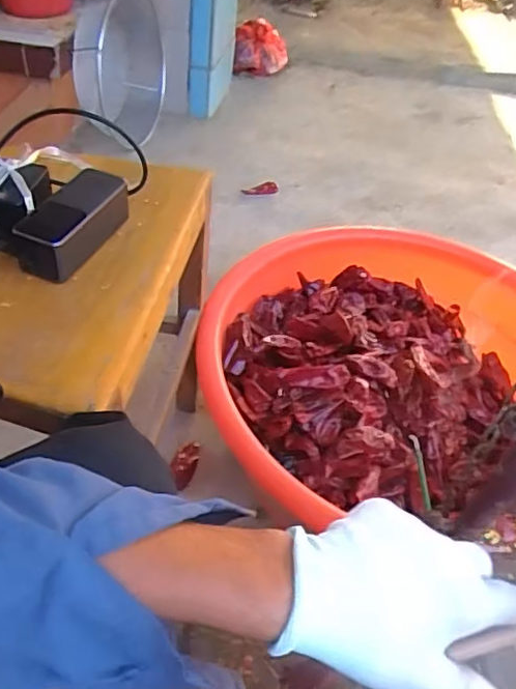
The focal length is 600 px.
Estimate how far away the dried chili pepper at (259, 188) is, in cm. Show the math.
Endpoints: (240, 191), (278, 187)
Physical span ≈ 9.6 cm
Apparent span = √((278 - 240)² + (191 - 187)²) = 38 px
Distance from the camera = focal length · physical span / apparent span = 600 · 9.6 / 38 = 151.6 cm
